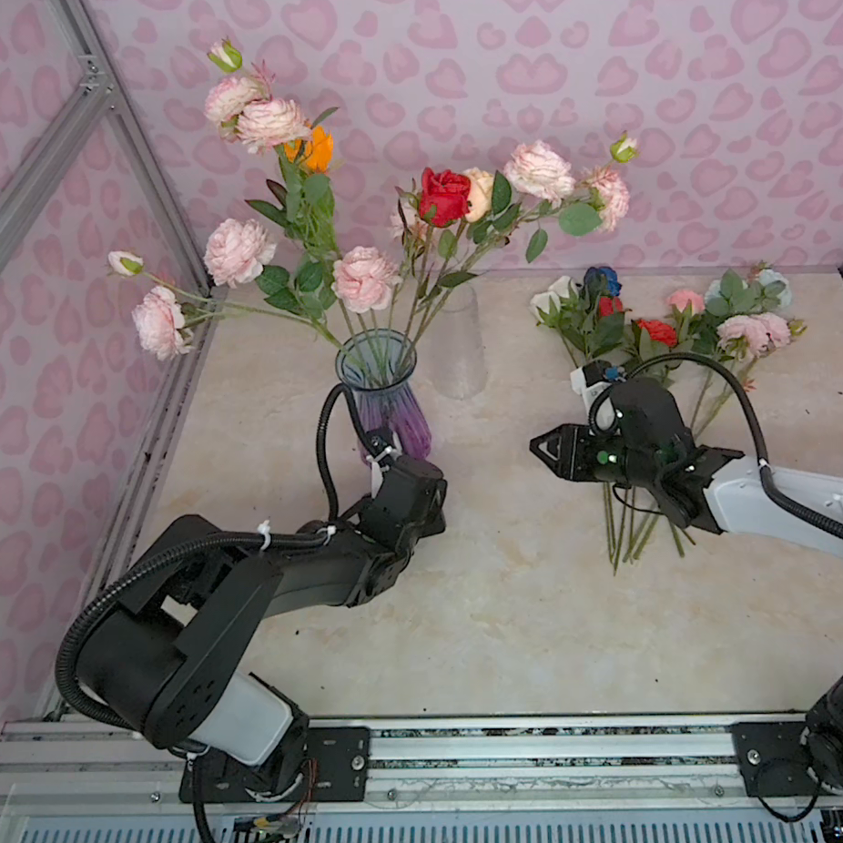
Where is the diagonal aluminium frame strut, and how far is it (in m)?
(85, 112), 0.885 m
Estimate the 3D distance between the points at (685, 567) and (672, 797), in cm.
25.8
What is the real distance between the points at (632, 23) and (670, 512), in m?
0.655
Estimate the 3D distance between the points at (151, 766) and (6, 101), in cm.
77.8
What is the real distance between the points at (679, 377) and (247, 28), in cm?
81.4
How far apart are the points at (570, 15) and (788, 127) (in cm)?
39.3
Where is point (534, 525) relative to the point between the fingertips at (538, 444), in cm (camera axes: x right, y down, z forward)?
-0.3, 11.6, 3.2
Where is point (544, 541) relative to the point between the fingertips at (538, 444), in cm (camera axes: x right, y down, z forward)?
1.0, 13.4, 2.1
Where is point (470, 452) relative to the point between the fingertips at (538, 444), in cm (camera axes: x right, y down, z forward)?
-9.4, 3.0, 10.7
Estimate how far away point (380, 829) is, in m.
0.713
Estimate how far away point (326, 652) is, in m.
0.829
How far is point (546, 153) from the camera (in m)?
0.707
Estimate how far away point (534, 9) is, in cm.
92.2
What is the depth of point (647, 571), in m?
0.894
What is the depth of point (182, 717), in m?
0.445
